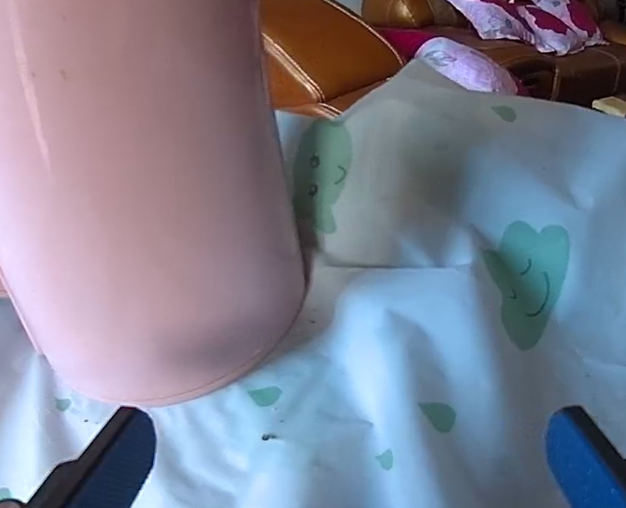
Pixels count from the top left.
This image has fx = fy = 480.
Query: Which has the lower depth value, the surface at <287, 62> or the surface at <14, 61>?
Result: The surface at <14, 61>.
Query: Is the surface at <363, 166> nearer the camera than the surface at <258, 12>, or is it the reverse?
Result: The surface at <258, 12>.
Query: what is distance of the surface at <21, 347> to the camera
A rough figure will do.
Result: ~20 cm.
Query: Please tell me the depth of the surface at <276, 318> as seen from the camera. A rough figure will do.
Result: ~20 cm.
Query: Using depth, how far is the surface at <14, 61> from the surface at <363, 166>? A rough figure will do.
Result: ~16 cm.
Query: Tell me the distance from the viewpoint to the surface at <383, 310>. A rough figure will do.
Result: ~17 cm.
